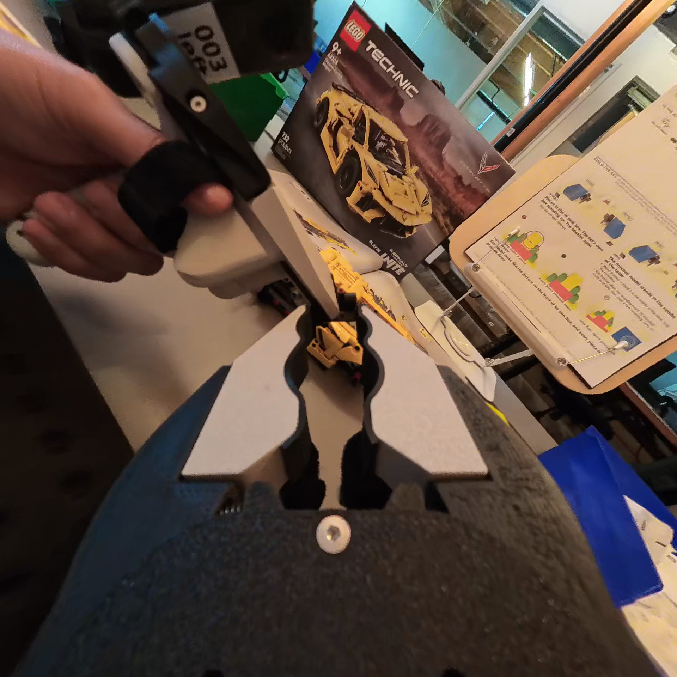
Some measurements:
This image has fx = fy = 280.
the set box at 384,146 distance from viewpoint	20 in
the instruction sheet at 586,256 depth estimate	17 in
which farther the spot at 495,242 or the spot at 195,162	the spot at 495,242
